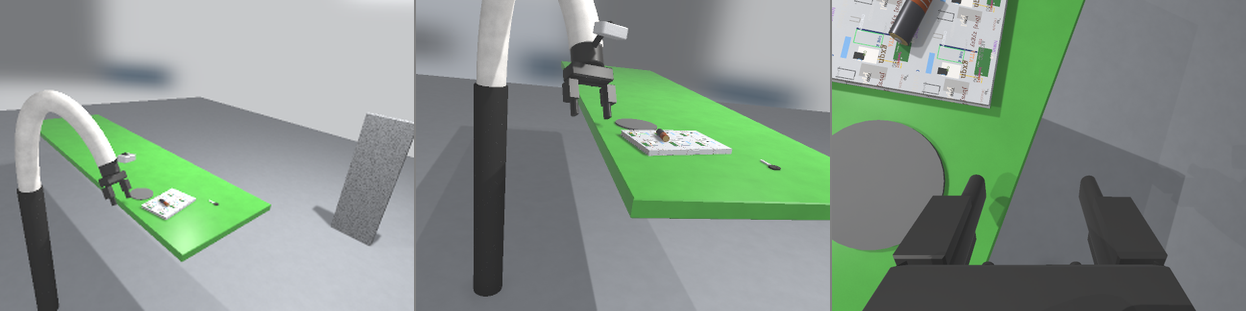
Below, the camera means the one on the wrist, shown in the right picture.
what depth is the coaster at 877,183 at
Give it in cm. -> 16.9 centimeters.
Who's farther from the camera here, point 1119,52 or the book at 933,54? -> Point 1119,52.
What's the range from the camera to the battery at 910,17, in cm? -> 16.4 centimeters.
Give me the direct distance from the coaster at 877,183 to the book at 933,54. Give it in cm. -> 10.9 centimeters.
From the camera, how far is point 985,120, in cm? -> 18.8 centimeters.
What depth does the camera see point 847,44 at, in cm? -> 16.9 centimeters.
